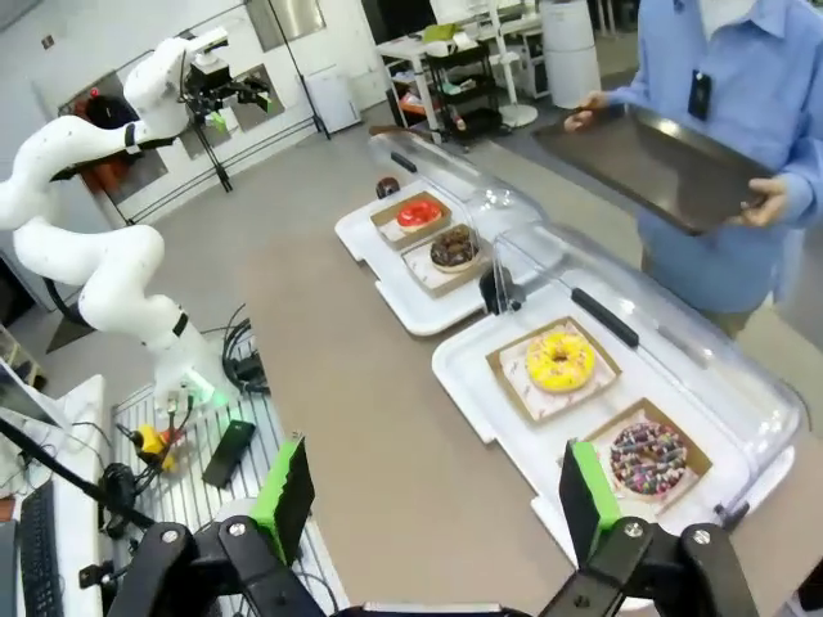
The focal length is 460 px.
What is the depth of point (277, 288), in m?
0.954
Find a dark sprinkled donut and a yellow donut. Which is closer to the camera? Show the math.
Dark sprinkled donut: pixel (650, 453), depth ≈ 45.9 cm
Yellow donut: pixel (561, 356), depth ≈ 61.5 cm
Compare the depths: 45.9 < 61.5
Answer: dark sprinkled donut
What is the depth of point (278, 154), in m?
3.887
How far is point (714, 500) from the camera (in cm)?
40.8
